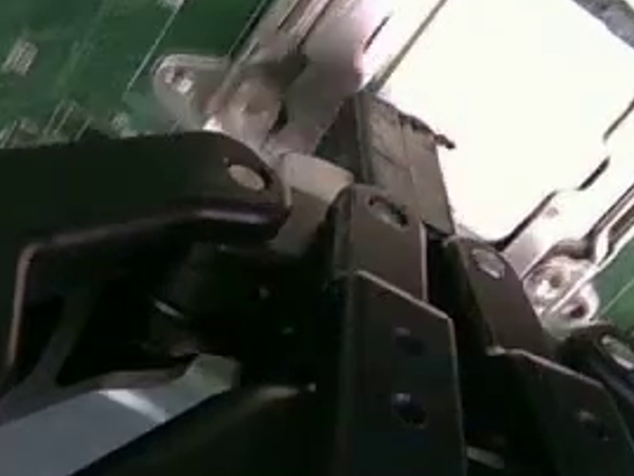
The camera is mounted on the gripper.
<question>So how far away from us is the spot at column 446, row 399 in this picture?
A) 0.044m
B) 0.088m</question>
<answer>B) 0.088m</answer>
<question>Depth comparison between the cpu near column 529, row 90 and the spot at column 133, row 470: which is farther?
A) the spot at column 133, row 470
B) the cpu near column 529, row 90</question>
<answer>B) the cpu near column 529, row 90</answer>
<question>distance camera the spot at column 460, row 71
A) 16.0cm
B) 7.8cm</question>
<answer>A) 16.0cm</answer>
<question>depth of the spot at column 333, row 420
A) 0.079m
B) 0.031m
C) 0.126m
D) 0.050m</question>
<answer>A) 0.079m</answer>
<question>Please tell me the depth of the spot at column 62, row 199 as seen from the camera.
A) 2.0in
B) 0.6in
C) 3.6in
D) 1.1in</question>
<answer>C) 3.6in</answer>
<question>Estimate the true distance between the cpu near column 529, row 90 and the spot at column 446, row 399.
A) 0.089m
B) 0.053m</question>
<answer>A) 0.089m</answer>
